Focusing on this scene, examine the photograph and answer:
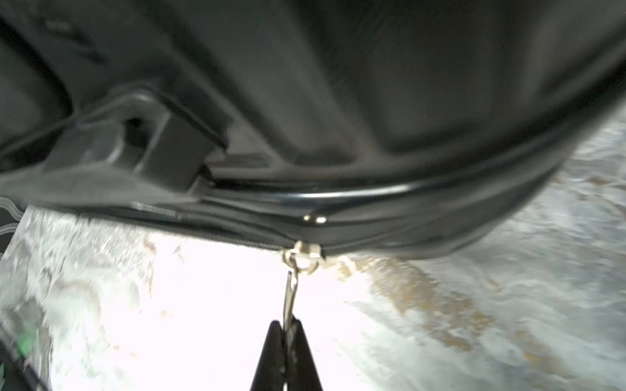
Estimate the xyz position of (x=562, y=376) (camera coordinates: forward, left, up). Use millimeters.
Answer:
(132, -111, -75)

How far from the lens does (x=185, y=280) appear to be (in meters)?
0.246

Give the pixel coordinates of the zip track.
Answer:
(207, 228)

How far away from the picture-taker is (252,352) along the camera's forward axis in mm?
196

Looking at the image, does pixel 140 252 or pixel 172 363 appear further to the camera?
pixel 140 252

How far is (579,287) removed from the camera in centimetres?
13.9

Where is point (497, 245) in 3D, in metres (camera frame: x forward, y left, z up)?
(0.157, -0.101, -0.025)

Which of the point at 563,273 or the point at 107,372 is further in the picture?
the point at 107,372

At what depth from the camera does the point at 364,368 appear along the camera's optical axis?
16.4cm

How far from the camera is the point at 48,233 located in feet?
1.321

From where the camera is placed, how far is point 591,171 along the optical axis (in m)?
0.151

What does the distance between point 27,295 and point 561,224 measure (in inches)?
24.06

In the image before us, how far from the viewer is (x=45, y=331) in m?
0.317

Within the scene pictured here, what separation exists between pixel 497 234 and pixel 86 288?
1.378ft

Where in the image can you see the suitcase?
[331, 75]

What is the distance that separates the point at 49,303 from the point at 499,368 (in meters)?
0.490

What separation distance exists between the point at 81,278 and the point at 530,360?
44.2cm

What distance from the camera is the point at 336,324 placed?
178mm

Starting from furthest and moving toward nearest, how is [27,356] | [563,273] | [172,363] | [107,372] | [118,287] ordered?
[27,356], [118,287], [107,372], [172,363], [563,273]
